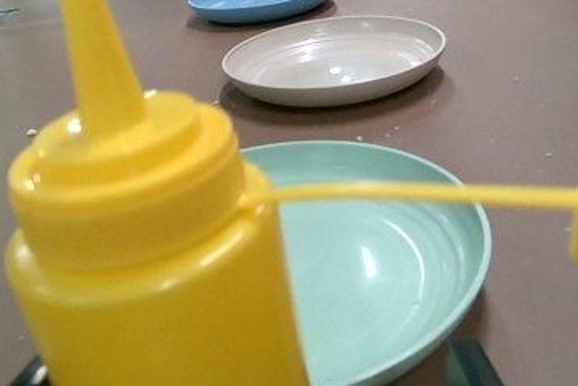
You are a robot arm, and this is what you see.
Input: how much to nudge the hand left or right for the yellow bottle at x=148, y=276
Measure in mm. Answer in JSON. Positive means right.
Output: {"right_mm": -13}
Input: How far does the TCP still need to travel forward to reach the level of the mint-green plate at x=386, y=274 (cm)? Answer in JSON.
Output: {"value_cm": 12.5}
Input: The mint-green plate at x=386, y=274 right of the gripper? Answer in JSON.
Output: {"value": true}
